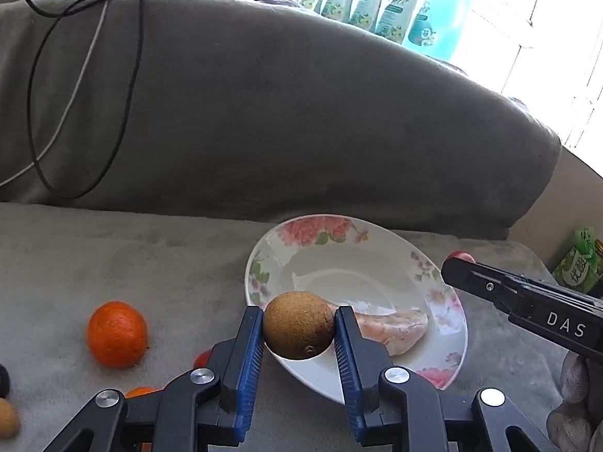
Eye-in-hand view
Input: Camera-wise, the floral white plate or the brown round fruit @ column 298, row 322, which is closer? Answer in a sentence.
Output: Comparing the floral white plate and the brown round fruit @ column 298, row 322, the smaller distance from the camera belongs to the brown round fruit.
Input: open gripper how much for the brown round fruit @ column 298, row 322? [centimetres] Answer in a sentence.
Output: The real-world width of the brown round fruit @ column 298, row 322 is close to 2.5 cm.
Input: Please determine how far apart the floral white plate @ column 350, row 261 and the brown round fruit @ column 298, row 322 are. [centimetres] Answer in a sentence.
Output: The actual distance between the floral white plate @ column 350, row 261 and the brown round fruit @ column 298, row 322 is close to 18.3 cm.
